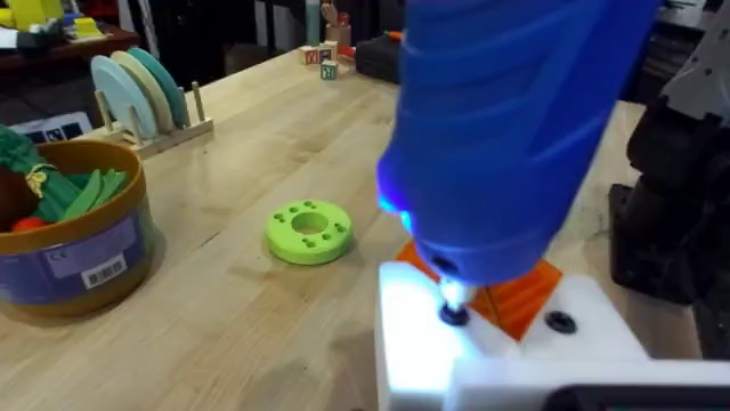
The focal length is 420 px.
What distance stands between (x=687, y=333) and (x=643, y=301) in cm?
4.0

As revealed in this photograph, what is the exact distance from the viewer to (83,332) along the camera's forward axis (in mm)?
330

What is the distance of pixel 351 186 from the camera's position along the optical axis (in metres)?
0.523

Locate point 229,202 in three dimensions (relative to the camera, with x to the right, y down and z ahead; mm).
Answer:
(-153, -8, 482)

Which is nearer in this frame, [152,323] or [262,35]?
[152,323]

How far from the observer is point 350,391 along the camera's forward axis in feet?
0.991

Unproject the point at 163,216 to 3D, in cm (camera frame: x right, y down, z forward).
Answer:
(-21.6, 0.7, 45.4)

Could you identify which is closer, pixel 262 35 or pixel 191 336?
pixel 191 336

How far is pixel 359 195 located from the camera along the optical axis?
50.7 cm

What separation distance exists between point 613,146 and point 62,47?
4.980 ft

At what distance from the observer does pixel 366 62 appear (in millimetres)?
862

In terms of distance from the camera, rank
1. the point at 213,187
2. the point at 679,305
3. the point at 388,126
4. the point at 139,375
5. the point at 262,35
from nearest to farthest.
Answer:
the point at 139,375
the point at 679,305
the point at 213,187
the point at 388,126
the point at 262,35

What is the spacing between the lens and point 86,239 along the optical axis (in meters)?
0.301

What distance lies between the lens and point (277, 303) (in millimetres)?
365

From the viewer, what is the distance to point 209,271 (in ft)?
1.285

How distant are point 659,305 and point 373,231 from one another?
282mm

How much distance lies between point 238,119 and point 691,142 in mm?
577

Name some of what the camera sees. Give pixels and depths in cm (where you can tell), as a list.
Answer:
- bucket (69, 234): 29.0 cm
- holder (479, 341)
